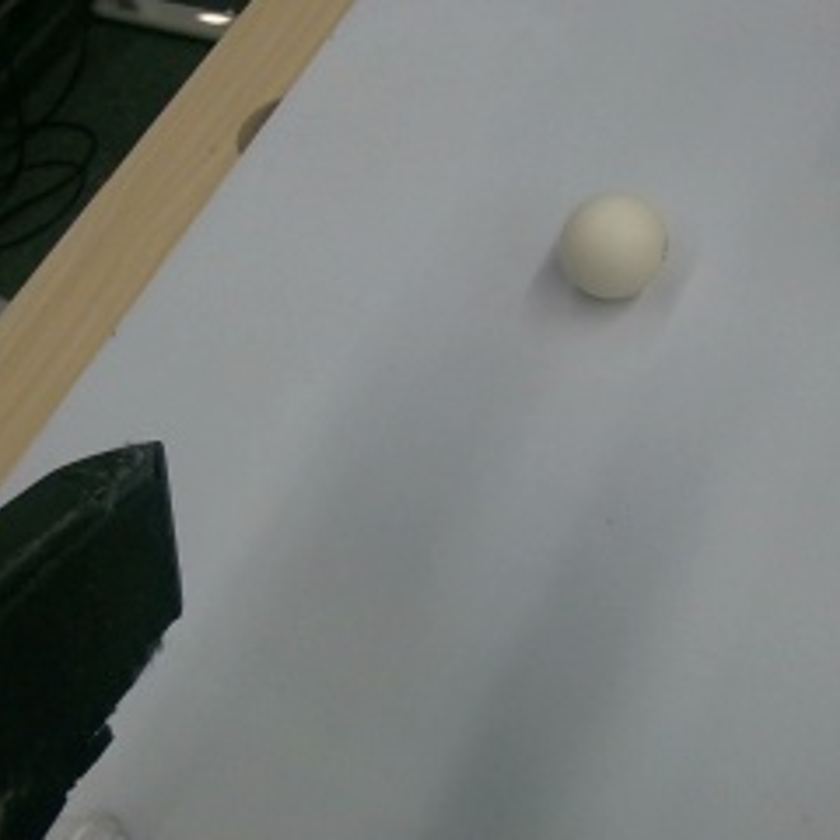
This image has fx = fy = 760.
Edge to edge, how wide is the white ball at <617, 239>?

3.9 cm

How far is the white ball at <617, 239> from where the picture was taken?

27.5 cm

